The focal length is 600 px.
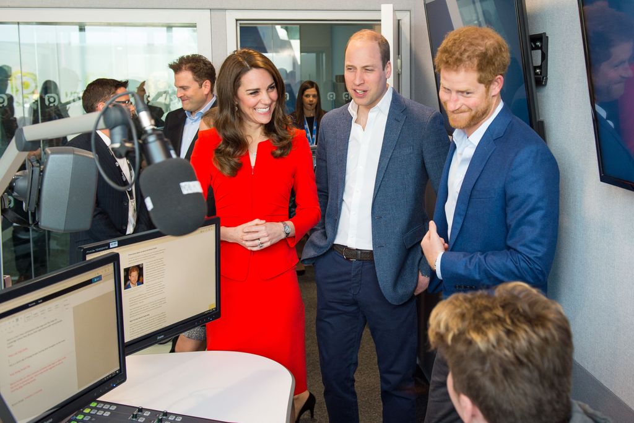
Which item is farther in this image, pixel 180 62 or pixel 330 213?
pixel 180 62

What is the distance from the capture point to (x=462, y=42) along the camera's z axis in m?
1.80

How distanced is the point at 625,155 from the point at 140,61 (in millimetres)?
3586

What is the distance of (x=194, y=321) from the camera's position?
181cm

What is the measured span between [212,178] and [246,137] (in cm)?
21

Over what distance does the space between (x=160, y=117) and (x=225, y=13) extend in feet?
2.91

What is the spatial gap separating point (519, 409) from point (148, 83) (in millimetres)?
3885

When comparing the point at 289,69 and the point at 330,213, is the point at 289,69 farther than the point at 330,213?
Yes

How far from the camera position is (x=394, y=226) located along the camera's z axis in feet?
7.60

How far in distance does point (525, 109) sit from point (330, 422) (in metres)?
1.55

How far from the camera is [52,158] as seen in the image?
114 cm

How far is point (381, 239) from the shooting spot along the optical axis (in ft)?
7.59

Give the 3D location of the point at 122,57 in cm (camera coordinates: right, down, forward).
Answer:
(-139, -110, 427)

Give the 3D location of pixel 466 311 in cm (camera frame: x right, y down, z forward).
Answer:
(28, 19, 113)

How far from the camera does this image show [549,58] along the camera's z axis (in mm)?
2033

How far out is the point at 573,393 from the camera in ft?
6.62

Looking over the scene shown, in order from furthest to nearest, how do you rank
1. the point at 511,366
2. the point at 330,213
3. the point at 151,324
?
the point at 330,213 > the point at 151,324 > the point at 511,366

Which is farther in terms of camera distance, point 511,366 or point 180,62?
point 180,62

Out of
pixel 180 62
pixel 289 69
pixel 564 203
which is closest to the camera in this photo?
pixel 564 203

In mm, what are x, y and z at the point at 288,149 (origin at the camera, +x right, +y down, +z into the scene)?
(-112, -240, 2320)

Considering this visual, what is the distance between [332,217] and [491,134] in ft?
2.68

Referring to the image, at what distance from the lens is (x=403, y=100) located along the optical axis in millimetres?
2428

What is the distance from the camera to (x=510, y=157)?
1.75 meters
